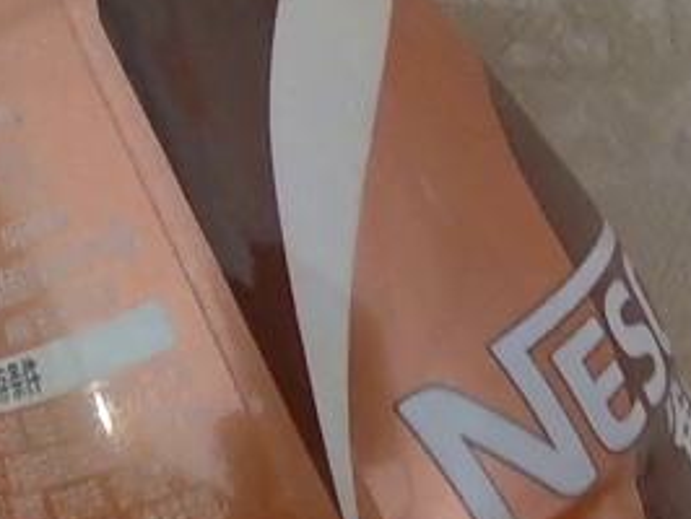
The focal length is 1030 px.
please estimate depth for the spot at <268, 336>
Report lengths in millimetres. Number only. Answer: 63
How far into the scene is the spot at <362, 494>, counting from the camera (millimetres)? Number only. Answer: 63
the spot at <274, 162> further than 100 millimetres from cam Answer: No
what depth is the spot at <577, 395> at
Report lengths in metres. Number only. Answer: 0.067
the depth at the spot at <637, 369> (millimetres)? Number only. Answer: 71
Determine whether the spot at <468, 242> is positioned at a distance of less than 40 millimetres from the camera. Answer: No
